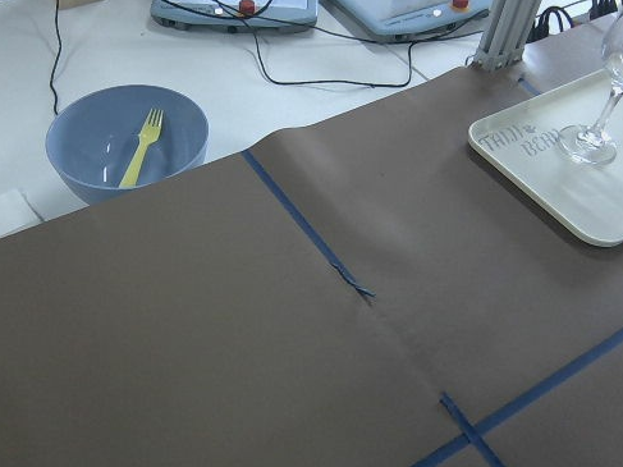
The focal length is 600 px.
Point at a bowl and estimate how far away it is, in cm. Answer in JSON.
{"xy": [92, 134], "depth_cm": 77.2}
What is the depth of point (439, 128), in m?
0.738
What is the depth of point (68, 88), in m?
0.934
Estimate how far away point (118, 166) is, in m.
0.780
